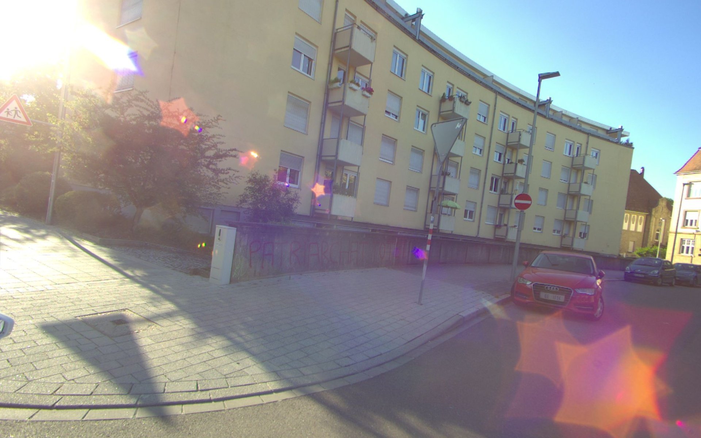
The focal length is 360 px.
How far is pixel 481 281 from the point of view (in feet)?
37.9

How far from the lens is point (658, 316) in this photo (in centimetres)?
990

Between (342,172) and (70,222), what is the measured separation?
43.2ft

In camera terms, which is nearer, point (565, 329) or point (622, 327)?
point (565, 329)

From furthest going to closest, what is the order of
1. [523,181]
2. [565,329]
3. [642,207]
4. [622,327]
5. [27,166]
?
1. [642,207]
2. [523,181]
3. [27,166]
4. [622,327]
5. [565,329]

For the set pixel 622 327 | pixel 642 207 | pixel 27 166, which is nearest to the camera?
pixel 622 327

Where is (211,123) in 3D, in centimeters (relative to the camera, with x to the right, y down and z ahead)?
(-496, -356, 1267)

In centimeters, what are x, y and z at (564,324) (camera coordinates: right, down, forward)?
(437, 189, 742)

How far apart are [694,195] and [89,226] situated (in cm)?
6939

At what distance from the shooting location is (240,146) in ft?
51.2

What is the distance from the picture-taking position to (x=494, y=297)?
8985 mm

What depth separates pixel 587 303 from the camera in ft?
25.4

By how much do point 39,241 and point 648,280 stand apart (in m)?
27.6

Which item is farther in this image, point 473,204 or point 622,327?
point 473,204

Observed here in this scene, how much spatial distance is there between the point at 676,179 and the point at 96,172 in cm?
7027

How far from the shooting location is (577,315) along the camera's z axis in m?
8.69

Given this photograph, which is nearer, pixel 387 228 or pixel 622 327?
pixel 622 327

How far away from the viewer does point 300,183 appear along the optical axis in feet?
61.5

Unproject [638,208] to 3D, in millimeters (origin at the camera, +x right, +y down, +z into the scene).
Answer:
(49849, -3361, 62714)

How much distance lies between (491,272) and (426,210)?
12.8 metres

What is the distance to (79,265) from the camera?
6.57m

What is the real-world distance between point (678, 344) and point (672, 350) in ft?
2.33

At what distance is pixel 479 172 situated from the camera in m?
31.5
